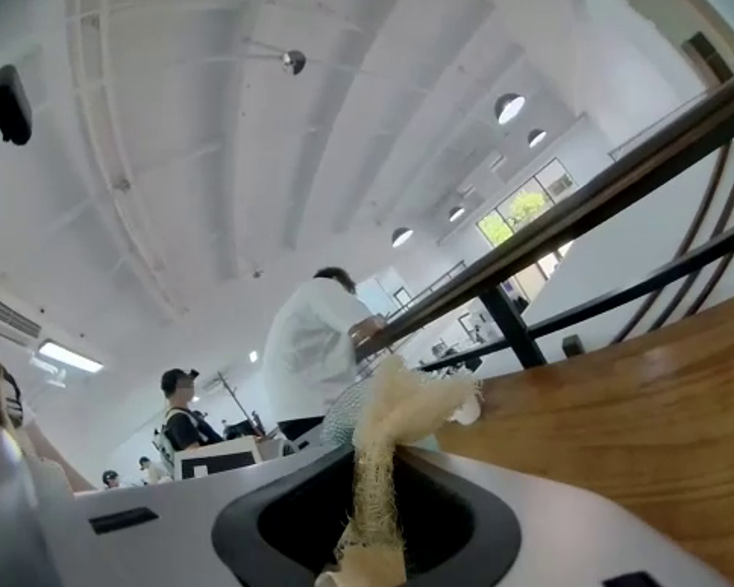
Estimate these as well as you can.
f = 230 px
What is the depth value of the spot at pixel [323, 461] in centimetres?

approx. 7.4cm

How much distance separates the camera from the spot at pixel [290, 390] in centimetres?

approx. 74.7cm

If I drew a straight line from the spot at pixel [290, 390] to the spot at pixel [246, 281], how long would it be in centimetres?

approx. 376.1cm

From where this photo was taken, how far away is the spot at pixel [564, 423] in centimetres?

approx. 25.5cm

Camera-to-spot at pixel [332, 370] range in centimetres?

approx. 80.1cm

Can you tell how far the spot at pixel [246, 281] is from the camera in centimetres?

approx. 394.2cm

